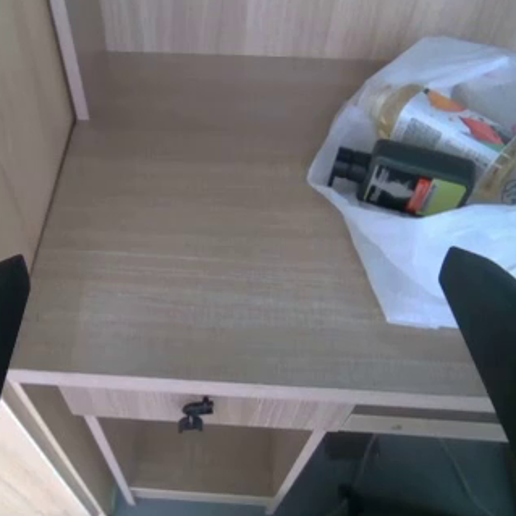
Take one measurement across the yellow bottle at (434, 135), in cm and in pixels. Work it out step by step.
True span ≈ 15.6 cm
Endpoints: (367, 100), (507, 174)
Span in pixels = √((507 − 367)² + (174 − 100)²) = 158 px
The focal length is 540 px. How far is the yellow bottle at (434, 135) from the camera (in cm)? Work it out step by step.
Depth = focal length × true span ÷ span in pixels = 540 × 15.6 ÷ 158 = 53.3 cm
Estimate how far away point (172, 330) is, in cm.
46.5
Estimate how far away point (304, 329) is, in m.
0.47
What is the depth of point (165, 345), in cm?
45.8
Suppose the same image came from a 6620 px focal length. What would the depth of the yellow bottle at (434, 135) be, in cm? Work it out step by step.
Depth = focal length × true span ÷ span in pixels = 6620 × 15.6 ÷ 158 = 653.6 cm
